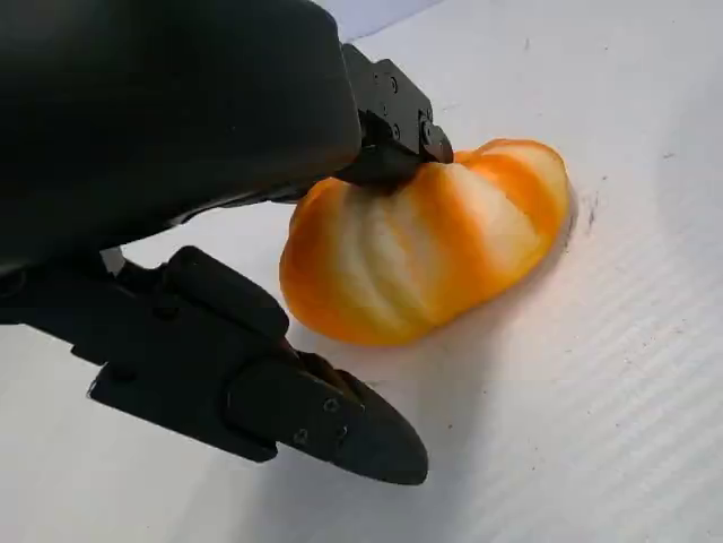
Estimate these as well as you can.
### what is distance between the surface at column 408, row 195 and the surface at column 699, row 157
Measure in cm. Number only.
10.8

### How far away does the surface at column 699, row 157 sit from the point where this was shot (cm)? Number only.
15.5

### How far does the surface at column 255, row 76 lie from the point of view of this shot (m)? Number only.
0.067

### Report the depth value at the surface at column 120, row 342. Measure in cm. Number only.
7.7

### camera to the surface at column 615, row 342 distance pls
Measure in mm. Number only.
125

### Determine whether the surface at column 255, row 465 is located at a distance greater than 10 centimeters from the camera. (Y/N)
Y

